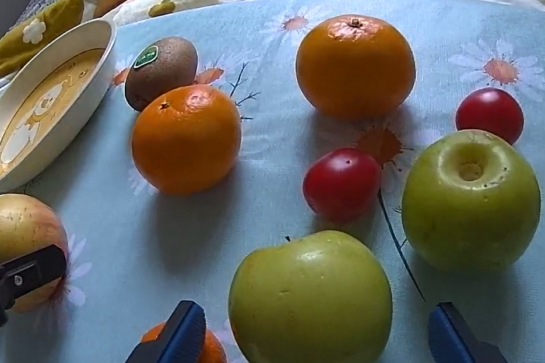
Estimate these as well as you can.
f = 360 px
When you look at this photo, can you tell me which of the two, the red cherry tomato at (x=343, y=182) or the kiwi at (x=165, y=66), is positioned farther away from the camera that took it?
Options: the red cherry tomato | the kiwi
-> the kiwi
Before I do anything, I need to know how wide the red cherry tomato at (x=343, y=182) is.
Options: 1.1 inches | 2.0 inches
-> 1.1 inches
